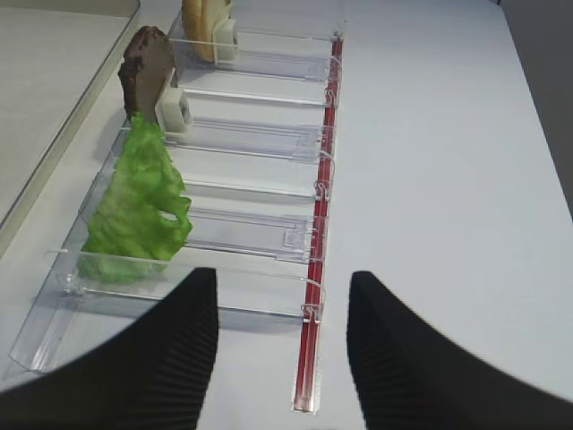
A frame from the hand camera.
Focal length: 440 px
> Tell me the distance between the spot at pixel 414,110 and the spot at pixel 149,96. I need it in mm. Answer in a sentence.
It's about 249 mm.
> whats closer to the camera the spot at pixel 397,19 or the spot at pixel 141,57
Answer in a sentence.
The spot at pixel 141,57 is closest.
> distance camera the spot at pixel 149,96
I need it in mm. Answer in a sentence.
I'd estimate 340 mm.
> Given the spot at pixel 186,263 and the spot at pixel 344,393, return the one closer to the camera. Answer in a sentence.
The spot at pixel 344,393 is the nearer one.
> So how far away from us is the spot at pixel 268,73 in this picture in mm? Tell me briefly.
459 mm, roughly.
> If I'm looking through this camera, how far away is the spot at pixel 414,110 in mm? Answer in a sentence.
I'd say 430 mm.
